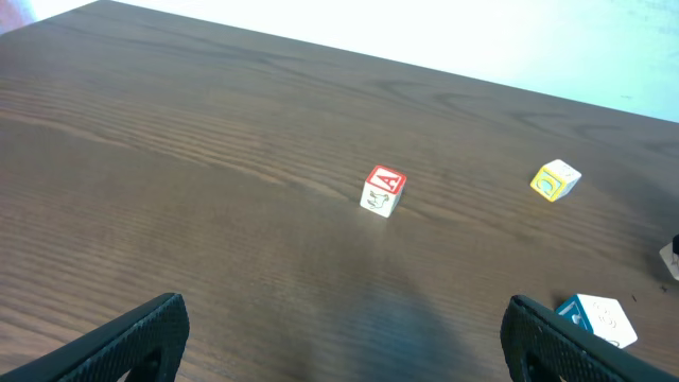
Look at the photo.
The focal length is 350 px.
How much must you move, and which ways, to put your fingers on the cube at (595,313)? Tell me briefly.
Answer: Should be 181 mm to the right, 112 mm down and 109 mm forward.
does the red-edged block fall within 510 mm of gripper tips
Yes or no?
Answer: yes
